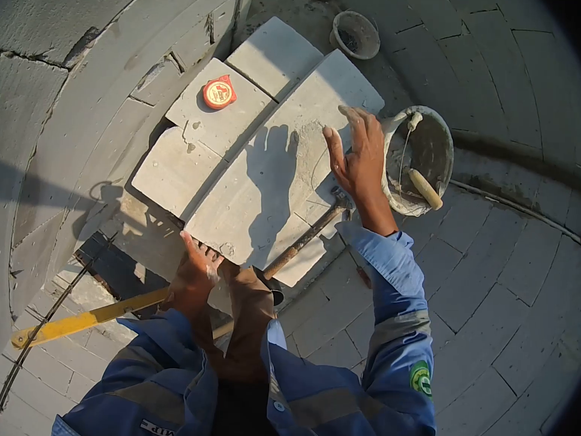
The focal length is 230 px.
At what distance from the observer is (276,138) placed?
1.646 ft

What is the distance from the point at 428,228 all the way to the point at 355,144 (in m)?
0.879

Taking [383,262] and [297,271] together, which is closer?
[383,262]

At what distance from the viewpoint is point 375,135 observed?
0.332m

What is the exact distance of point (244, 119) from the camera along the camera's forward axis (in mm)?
531

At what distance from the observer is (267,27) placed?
45.3 centimetres

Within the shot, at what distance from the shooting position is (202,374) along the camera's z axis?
0.732 ft

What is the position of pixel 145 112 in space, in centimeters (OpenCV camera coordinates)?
(-35.7, -27.3, 45.2)

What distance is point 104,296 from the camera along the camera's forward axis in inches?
33.82

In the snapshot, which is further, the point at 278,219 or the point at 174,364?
the point at 278,219

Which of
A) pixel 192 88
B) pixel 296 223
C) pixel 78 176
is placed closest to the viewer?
pixel 78 176

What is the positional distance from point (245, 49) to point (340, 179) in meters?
0.425

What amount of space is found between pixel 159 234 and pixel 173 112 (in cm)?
70.8

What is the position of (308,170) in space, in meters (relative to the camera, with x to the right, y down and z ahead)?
(0.044, -0.115, 0.552)

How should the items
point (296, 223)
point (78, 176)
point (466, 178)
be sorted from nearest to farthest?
point (78, 176) → point (296, 223) → point (466, 178)

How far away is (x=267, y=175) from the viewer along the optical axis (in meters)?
0.529

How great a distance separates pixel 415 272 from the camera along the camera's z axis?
1.058 ft

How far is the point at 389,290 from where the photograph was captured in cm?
32.6

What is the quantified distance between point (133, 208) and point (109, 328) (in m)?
0.760

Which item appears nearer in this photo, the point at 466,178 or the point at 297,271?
the point at 297,271

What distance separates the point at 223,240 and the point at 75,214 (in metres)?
0.406

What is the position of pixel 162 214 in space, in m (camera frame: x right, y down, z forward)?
(-0.596, -0.017, 0.966)

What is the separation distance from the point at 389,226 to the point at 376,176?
82mm
